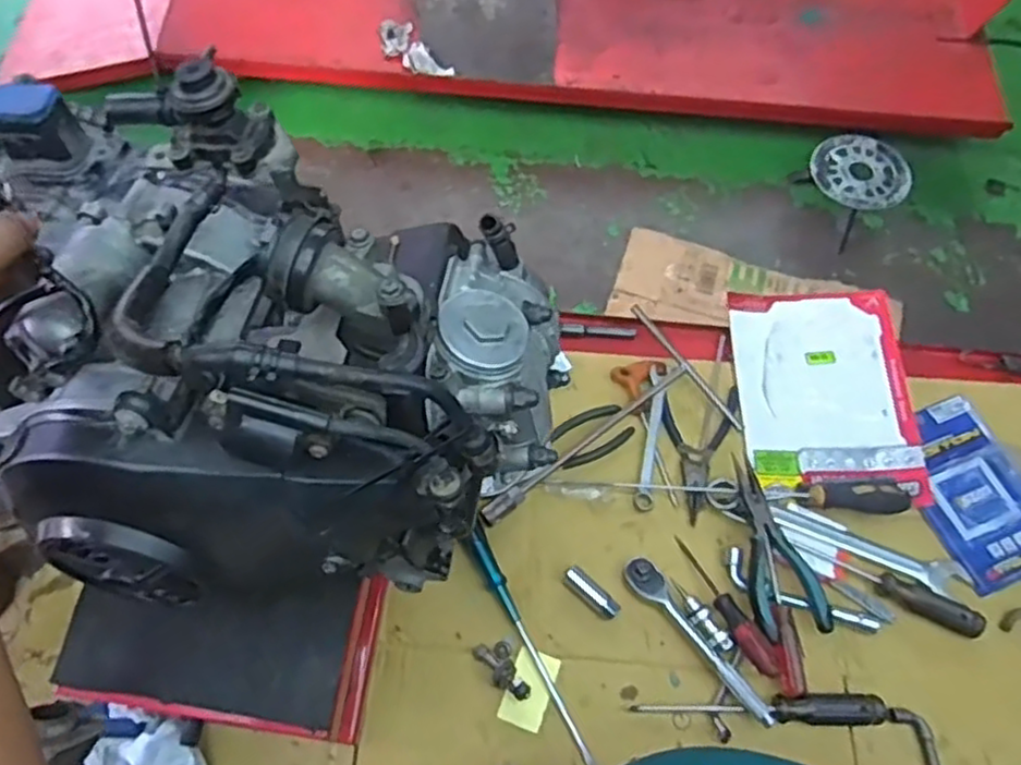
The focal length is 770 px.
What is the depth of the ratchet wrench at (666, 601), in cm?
76.5
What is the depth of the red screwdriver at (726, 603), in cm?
77.4
